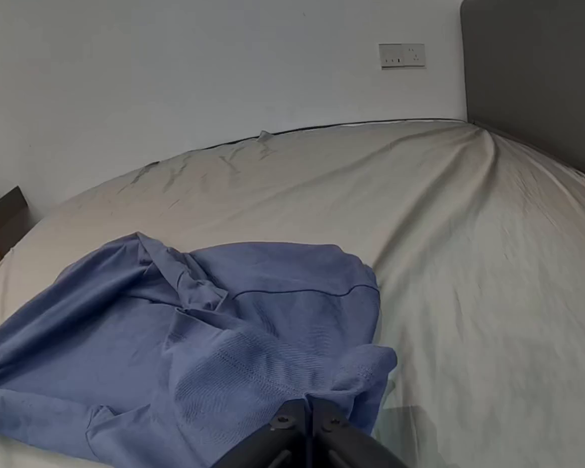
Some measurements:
How far into the scene is point (141, 80), counting from the camera in cm? Number only.

96.4

Can you tell how far point (541, 202) is from the camera in cm? Number only.

34.6

Which one is closer to the lens, point (150, 62) or point (57, 258), in this image?

point (57, 258)

Which is further into the scene, point (173, 137) or point (490, 261)?

point (173, 137)

Estimate how far from the lens point (348, 124) is. Use cm. Number only.

102.1

Can you measure point (173, 137) to point (150, 62) in cm? Number only.

34.2

how far is point (541, 202) from point (141, 80) in real life
Use cm. Number only.

130.5

Distance from point (348, 124) to point (57, 258) in cm? Number only.

101.9

